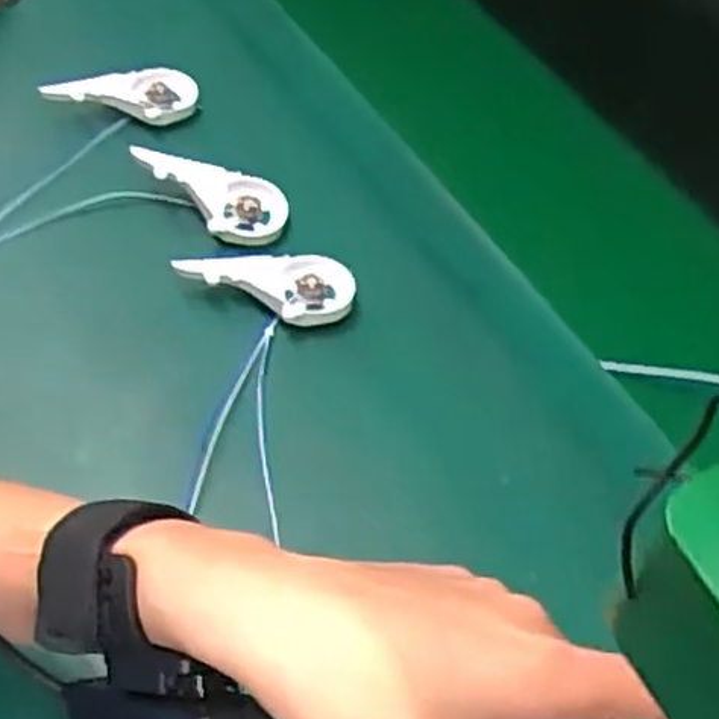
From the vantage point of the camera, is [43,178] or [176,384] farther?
[43,178]

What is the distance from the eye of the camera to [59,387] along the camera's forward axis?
516mm

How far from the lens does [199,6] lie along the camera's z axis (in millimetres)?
725

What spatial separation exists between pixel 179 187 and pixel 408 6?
0.312 meters

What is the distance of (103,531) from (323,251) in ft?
0.974

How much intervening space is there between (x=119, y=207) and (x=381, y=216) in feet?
0.502

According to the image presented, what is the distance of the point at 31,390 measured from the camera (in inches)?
20.30

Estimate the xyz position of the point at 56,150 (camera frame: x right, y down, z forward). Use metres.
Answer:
(-0.185, -0.128, 0.592)

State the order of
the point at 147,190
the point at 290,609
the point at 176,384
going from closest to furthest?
the point at 290,609 < the point at 176,384 < the point at 147,190

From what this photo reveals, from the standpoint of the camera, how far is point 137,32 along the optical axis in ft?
2.242

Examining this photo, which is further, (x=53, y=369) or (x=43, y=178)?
(x=43, y=178)

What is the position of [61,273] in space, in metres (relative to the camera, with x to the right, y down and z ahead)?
(-0.168, -0.048, 0.547)

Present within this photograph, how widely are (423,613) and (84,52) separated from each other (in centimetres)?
52.5

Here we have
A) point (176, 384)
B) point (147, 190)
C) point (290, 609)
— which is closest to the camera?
point (290, 609)

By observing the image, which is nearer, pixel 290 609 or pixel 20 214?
pixel 290 609

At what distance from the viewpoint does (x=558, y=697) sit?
25.8 centimetres

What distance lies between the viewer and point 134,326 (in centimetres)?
53.2

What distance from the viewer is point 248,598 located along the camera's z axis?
264mm

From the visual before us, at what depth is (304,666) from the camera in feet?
0.842

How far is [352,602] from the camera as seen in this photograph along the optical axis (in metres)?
0.265

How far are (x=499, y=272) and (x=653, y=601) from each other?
0.428 m

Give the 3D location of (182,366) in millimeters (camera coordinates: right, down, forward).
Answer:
(-94, 3, 519)

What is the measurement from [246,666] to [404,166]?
39.1 centimetres
